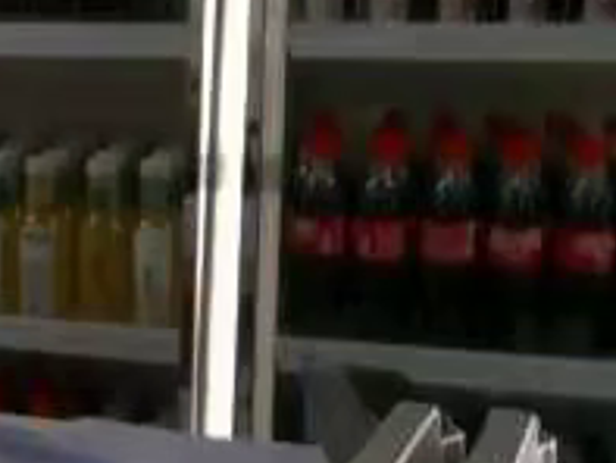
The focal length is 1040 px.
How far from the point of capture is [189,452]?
0.519m

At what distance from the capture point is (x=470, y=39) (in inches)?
28.41

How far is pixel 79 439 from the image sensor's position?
51.0 centimetres

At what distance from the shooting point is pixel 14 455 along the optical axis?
0.488m
